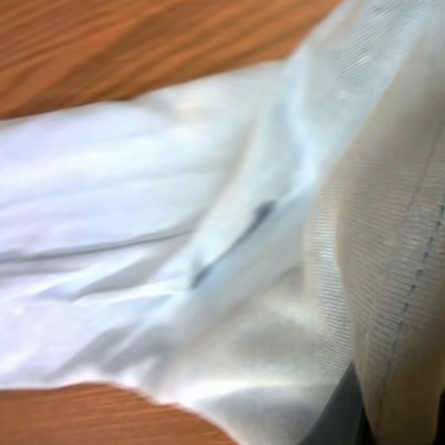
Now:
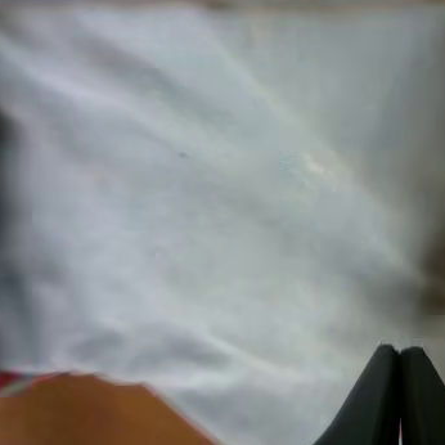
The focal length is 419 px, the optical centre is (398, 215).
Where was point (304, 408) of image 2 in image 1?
[34, 361]
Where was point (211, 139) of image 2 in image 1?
out of view
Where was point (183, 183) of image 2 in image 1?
out of view
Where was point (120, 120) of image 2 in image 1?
out of view
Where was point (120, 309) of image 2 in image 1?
out of view
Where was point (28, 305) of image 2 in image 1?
out of view
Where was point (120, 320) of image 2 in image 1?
out of view
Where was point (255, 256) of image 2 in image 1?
out of view
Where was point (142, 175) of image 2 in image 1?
out of view
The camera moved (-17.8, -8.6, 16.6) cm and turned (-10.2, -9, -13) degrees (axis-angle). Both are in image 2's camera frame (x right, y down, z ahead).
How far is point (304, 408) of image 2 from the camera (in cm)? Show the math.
Match in image 1: (34, 361)
Lens distortion: too large to triangulate
Depth by eye ≈ 17.0 cm
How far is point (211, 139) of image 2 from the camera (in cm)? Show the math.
Match in image 1: out of view, so can't triangulate
Depth by eye ≈ 14.0 cm
